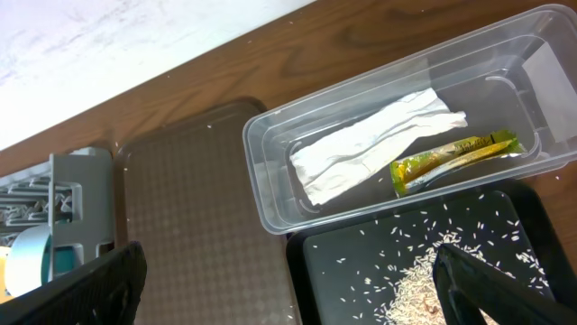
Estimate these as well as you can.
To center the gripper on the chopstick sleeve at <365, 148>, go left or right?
right
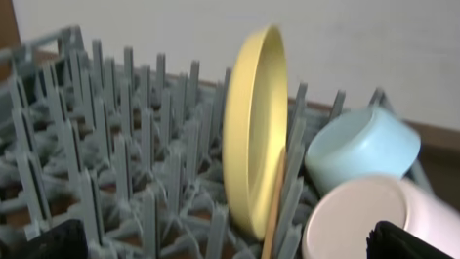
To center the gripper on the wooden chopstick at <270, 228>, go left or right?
right
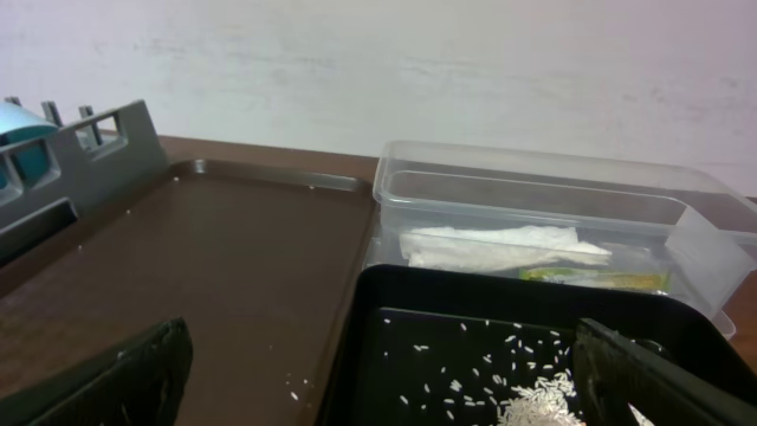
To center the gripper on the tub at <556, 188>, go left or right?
right
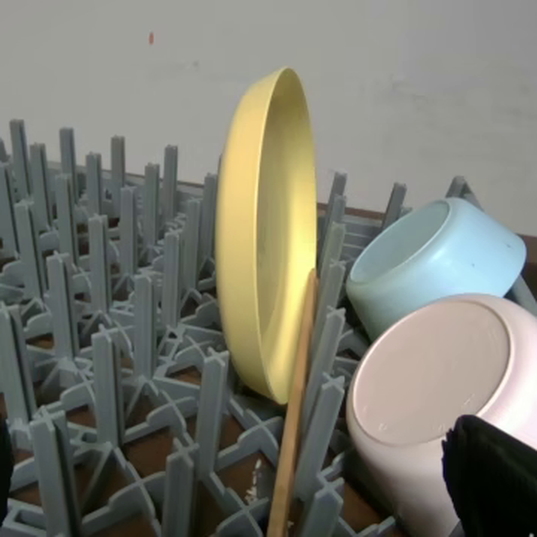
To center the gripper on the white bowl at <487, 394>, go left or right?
right
